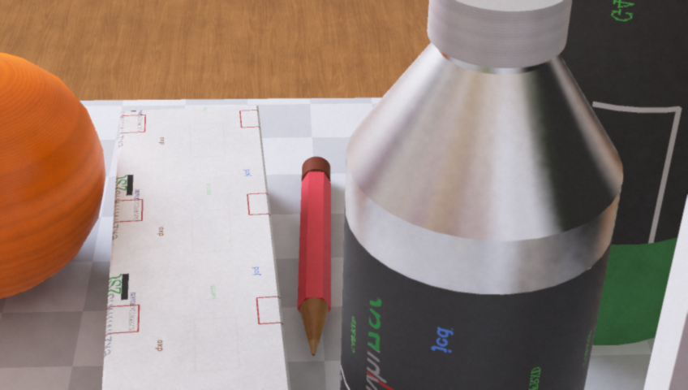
Prompt: Is the pencil located at 315,249 more than 0.2 metres from where the picture was taken?
A. No B. Yes
Response: B.

Prompt: Depth estimate for pixel 645,315, please.
A. 0.202 metres B. 0.374 metres
Response: B.

Prompt: distance from camera to pixel 414,334?
A. 0.527 metres B. 0.273 metres C. 1.970 metres D. 1.019 metres
Response: B.

Prompt: What's the camera's distance to pixel 229,288?
A. 0.074 metres B. 0.159 metres C. 0.034 metres D. 0.343 metres
Response: D.

Prompt: which one is more distant pixel 621,93 or pixel 416,61
A. pixel 416,61 B. pixel 621,93
Response: B.

Prompt: Depth ordering question: pixel 300,155 in front of pixel 45,191 relative to the camera?
A. Yes B. No
Response: B.

